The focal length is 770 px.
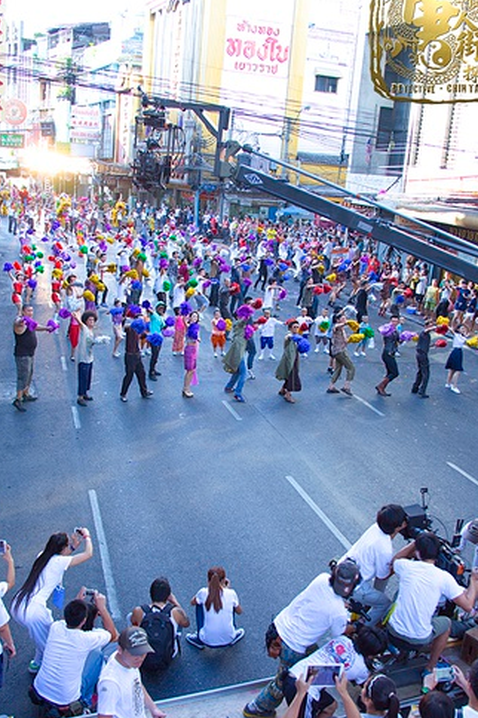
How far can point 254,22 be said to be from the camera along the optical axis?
51.8 metres

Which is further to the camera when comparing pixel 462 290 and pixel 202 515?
pixel 462 290

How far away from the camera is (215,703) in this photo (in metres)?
5.49

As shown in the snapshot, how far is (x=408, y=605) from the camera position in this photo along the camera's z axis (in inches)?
219

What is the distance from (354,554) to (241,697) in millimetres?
1395

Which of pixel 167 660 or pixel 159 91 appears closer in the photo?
pixel 167 660

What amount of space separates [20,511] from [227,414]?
5081 millimetres

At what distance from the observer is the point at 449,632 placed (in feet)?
19.5

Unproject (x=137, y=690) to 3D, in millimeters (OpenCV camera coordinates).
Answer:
(-579, 1890, 4317)

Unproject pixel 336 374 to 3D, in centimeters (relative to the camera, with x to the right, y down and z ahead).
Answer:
(191, 31, 1517)

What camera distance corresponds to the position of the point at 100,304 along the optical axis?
2177 cm

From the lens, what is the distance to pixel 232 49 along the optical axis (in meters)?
51.4

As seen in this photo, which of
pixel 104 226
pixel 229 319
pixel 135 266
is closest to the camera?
pixel 229 319

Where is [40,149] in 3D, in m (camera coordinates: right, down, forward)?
(-19.23, -20.36, 75.14)

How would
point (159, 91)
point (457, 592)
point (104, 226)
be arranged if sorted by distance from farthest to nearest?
point (159, 91) > point (104, 226) > point (457, 592)

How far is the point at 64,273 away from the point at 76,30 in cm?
6414

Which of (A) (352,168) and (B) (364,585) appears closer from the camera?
(B) (364,585)

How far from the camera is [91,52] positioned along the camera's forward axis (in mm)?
69742

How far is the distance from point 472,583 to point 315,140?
5217 centimetres

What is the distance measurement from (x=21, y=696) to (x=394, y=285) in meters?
21.4

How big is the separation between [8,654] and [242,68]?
167ft

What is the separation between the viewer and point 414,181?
93.0 ft

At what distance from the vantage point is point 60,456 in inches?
433
